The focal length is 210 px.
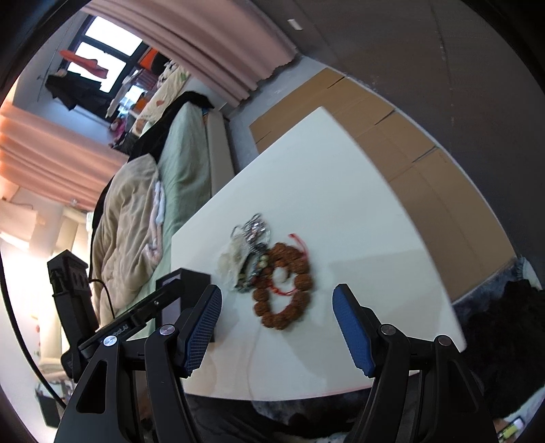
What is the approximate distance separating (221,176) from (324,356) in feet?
2.83

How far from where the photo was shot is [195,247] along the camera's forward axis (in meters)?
0.40

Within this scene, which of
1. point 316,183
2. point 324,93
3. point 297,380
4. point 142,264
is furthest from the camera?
point 324,93

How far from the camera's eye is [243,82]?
1.30 metres

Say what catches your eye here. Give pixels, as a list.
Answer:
- bead bracelet (284,300)

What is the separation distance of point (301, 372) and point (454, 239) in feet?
1.86

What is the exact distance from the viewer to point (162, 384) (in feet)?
0.15

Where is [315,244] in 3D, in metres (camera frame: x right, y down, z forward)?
(0.045, 0.011, 0.233)

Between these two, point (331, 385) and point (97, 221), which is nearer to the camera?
point (331, 385)

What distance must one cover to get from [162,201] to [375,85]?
0.99 m

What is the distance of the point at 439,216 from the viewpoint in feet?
1.61

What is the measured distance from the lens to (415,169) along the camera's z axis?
571 millimetres

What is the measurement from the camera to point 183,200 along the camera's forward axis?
620 millimetres

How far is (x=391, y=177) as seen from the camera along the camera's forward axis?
623mm

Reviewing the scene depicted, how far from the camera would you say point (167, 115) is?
1.03 m

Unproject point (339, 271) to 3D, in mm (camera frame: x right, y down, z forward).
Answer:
(65, 37, 206)

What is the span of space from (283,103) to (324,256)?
1.27 meters

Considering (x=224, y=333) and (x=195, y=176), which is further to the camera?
(x=195, y=176)
